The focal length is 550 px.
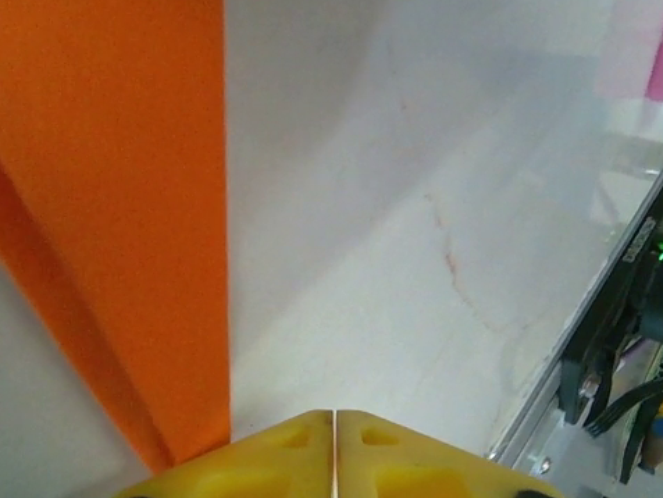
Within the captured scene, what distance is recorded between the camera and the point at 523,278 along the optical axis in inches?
7.64

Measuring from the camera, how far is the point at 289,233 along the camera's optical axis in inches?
3.60

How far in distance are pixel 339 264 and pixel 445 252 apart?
0.143ft

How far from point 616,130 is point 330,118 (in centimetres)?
18.5

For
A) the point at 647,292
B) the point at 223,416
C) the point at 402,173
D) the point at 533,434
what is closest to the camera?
the point at 223,416

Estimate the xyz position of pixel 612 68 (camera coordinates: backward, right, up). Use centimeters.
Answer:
(-19.7, 10.3, 6.6)

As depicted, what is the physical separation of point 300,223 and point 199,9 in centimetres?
3.9

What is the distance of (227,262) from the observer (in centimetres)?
8.1

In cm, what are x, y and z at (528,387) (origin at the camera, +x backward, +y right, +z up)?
(-24.9, 8.9, -6.2)

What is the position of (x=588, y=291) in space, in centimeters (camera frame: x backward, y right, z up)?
(-28.3, 13.3, -2.2)

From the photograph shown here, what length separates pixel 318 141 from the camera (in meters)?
0.090

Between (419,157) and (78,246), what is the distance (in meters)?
0.073

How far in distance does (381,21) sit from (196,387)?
0.220 ft

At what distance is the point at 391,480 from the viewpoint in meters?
0.072

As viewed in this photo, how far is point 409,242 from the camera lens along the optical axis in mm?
123

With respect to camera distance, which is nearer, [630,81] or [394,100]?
[394,100]

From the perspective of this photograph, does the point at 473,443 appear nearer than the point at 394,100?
No

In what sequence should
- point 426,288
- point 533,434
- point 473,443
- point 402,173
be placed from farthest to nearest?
point 533,434, point 473,443, point 426,288, point 402,173

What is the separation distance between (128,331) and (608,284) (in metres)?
0.304

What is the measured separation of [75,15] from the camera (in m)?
0.054

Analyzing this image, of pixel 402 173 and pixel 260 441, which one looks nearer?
pixel 260 441

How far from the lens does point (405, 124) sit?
0.351ft

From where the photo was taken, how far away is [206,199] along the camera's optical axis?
0.244 feet
